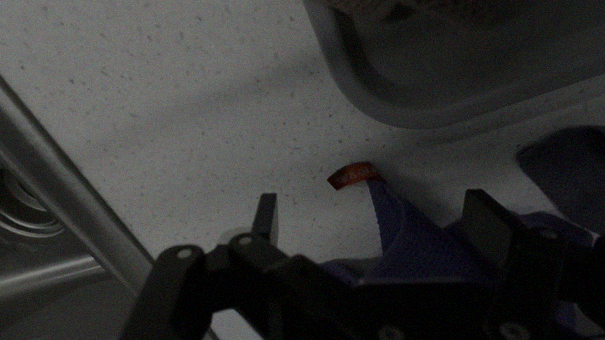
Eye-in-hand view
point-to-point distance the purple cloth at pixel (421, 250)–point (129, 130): 196 mm
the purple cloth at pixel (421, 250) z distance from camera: 203 mm
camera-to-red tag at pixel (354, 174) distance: 229 mm
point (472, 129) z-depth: 217 mm
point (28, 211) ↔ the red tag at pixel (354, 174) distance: 458 mm
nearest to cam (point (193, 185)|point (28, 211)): point (193, 185)
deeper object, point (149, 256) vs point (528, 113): point (149, 256)
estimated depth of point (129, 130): 221 mm
